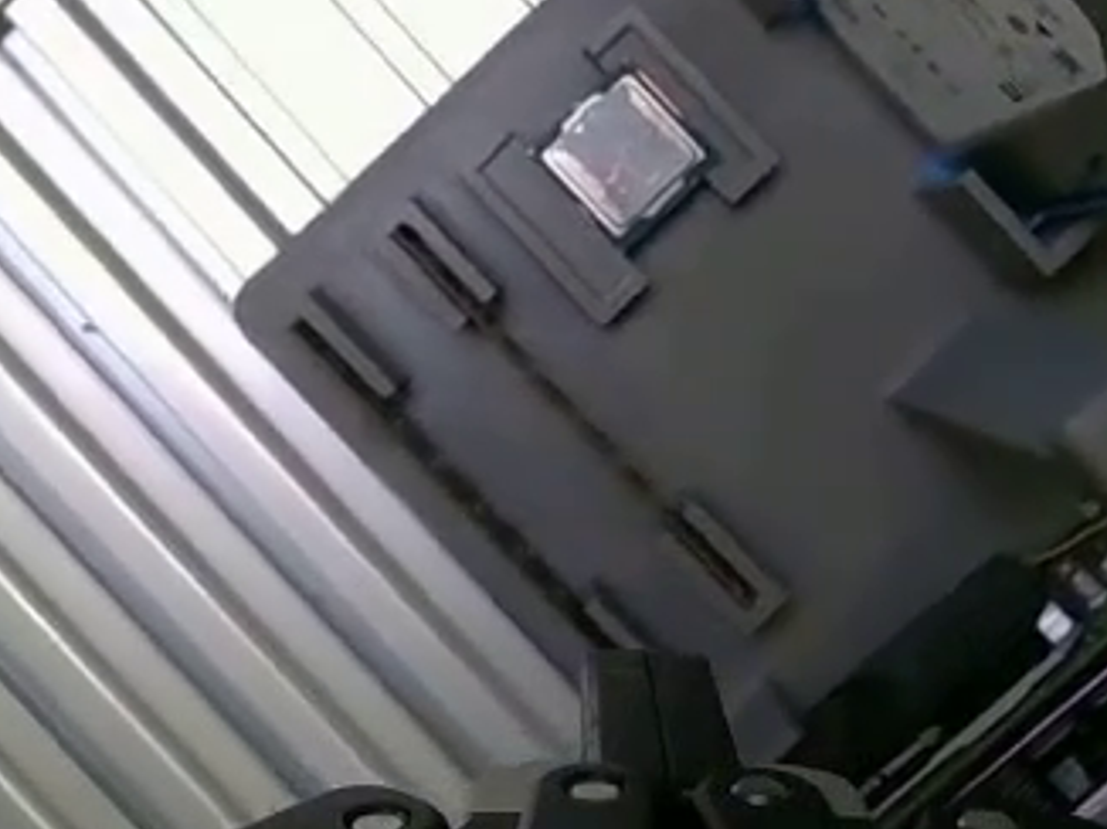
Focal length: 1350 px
is the small square silver chip located at [626, 154] thinner than 2 in across
(Y/N)
Y
Estimate how far from the lens the small square silver chip located at [626, 154] is. A rough figure will do.
14 in from the camera.
